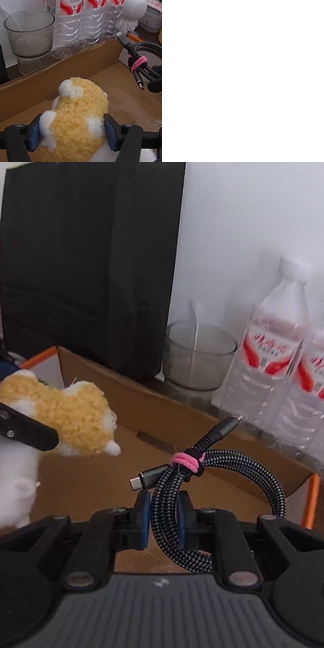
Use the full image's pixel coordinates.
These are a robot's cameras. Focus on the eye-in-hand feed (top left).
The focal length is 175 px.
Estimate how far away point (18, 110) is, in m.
0.255
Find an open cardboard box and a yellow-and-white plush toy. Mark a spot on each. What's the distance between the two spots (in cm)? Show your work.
Open cardboard box: pixel (19, 91), depth ≈ 23.5 cm
Yellow-and-white plush toy: pixel (75, 119), depth ≈ 12.7 cm
Offset in the image plane ≈ 7.8 cm
Depth offset = 23.5 - 12.7 = 10.8 cm
Distance = √(offset in the image plane² + depth offset²) = √(7.8² + 10.8²) = 13.3 cm
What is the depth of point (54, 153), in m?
0.118
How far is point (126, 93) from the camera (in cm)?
30.9
